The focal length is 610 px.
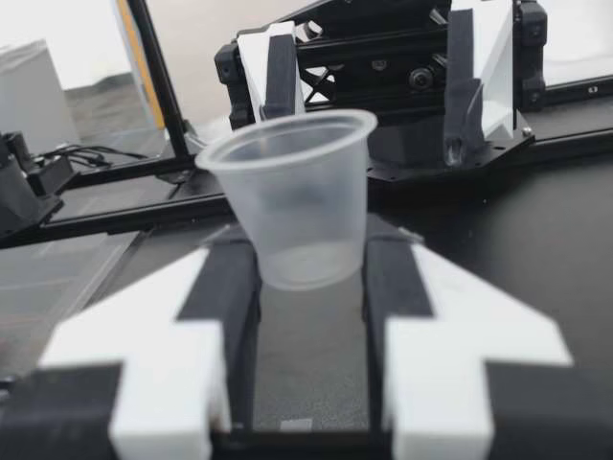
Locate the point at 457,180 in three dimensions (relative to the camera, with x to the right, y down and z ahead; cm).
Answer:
(14.4, -5.5, 57.2)

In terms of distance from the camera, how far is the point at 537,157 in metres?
0.586

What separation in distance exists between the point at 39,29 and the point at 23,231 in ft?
12.769

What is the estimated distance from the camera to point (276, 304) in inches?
18.89

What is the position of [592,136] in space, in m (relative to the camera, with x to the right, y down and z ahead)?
(0.270, -0.096, 0.571)

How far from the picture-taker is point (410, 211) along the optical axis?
57.3 cm

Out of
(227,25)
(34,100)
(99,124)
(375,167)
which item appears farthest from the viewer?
(99,124)

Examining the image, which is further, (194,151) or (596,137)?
(194,151)

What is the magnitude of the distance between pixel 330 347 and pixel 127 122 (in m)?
4.499

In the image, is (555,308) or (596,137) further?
(596,137)

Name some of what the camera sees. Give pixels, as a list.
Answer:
- cup (298, 201)

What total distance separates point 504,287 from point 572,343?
0.250 ft

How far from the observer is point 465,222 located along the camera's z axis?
0.530 meters

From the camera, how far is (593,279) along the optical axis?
1.364 ft

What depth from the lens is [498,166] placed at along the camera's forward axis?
0.578 meters

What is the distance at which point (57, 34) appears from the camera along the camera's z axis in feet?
13.473

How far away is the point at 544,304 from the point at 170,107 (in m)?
0.577

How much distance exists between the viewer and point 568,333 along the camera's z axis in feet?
1.219
